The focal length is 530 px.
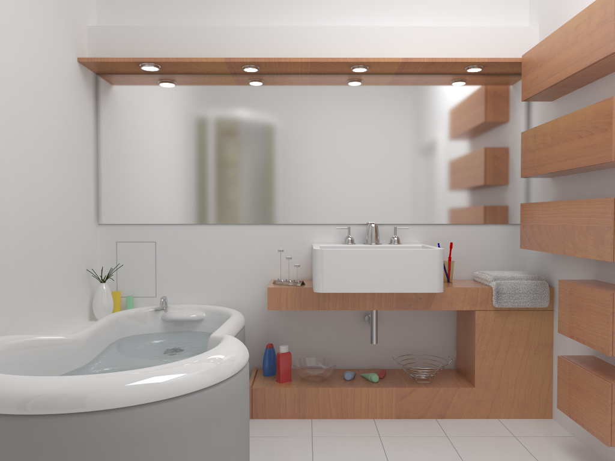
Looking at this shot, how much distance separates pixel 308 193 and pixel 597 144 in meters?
1.56

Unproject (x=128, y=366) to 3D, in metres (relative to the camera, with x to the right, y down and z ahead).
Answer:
(-0.78, 0.59, 2.32)

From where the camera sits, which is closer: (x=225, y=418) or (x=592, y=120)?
(x=225, y=418)

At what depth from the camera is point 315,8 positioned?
3.15 meters

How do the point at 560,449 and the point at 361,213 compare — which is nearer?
the point at 560,449

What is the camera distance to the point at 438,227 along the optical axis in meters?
3.19

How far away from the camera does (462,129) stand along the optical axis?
3.16m

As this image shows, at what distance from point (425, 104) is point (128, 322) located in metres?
2.11

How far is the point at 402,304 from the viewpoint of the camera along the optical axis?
112 inches

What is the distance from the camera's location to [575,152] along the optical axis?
2.29m

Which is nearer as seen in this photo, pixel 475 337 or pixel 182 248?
pixel 475 337

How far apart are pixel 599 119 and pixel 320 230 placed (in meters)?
1.59

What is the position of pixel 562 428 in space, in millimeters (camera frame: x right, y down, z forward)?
(1306, 1014, 2729)

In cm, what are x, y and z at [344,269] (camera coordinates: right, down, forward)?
(18, 19, 264)

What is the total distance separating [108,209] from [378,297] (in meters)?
1.67

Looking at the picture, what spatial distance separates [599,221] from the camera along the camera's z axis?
2100 millimetres

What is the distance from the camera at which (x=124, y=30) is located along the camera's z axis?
3.02 meters

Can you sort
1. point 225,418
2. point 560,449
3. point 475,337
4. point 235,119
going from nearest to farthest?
point 225,418 → point 560,449 → point 475,337 → point 235,119

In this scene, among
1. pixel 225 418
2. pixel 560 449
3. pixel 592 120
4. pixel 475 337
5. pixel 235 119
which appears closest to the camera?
pixel 225 418

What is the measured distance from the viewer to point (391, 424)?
2776 millimetres

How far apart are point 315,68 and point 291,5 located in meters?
0.46

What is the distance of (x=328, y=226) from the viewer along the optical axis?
10.5 feet

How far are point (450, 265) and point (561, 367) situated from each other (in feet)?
2.63
